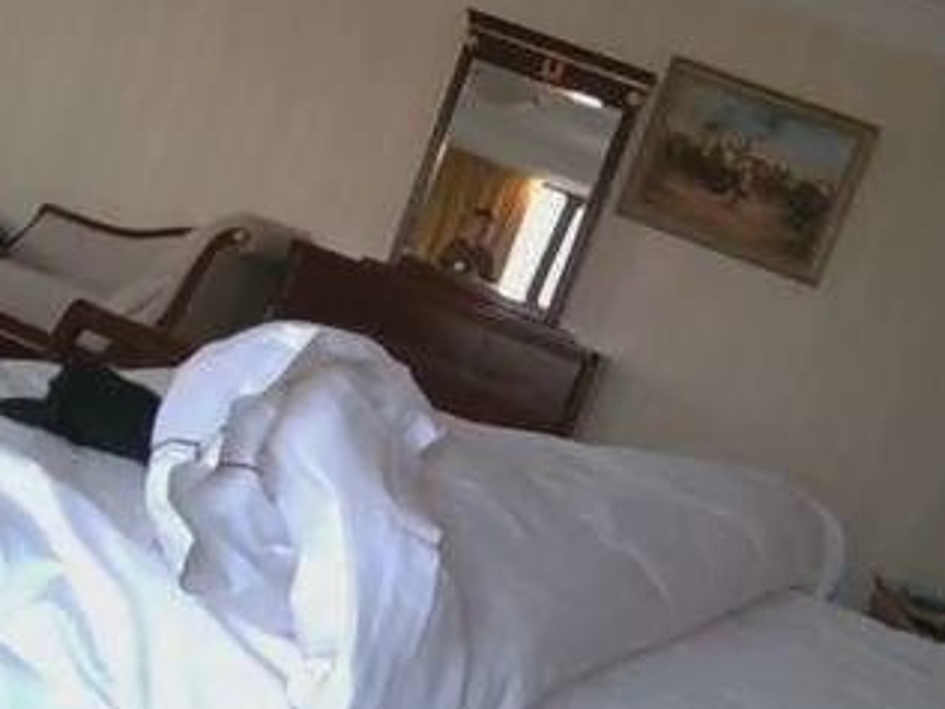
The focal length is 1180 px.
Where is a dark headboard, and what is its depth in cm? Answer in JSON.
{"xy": [497, 366], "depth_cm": 407.2}
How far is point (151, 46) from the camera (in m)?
4.55
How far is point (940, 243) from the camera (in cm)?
425.6
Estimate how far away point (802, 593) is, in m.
2.46
